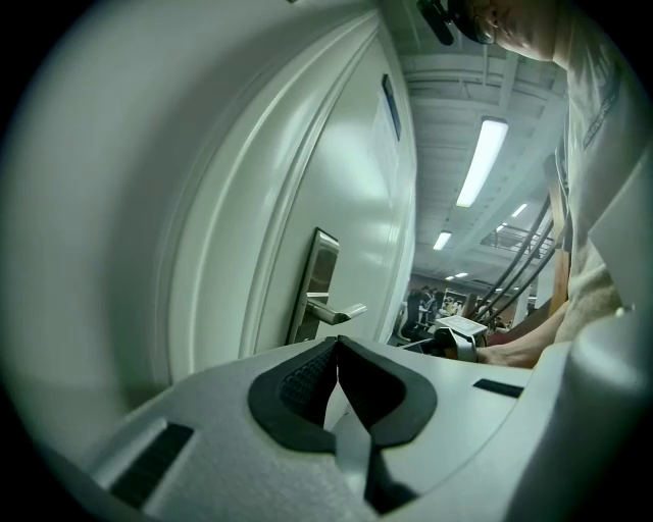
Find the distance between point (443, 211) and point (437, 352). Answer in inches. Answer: 105.9 in.
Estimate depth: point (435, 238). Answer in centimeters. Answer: 280.5 cm.
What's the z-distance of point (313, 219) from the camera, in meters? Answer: 0.226 m.
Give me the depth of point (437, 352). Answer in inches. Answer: 6.4 in.
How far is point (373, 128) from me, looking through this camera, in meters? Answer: 0.335 m.
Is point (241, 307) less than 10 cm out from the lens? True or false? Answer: False.
